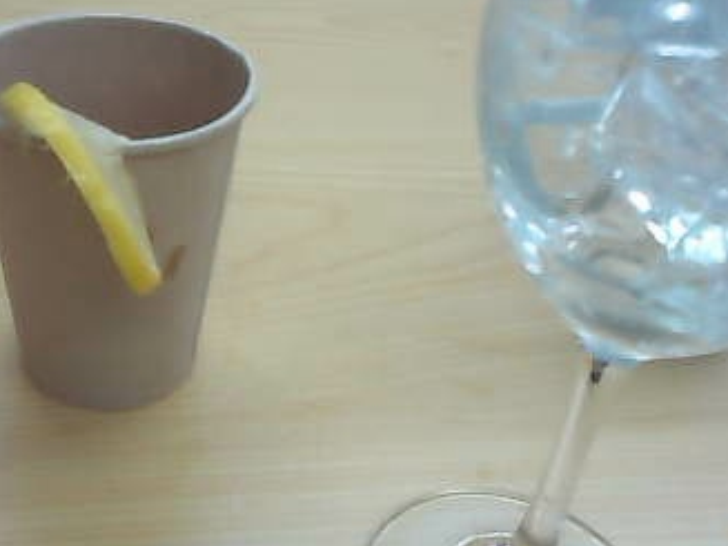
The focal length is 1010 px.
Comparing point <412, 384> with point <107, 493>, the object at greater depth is point <412, 384>.
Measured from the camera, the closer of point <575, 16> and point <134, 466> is point <575, 16>.
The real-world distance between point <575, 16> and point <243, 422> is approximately 174 millimetres.
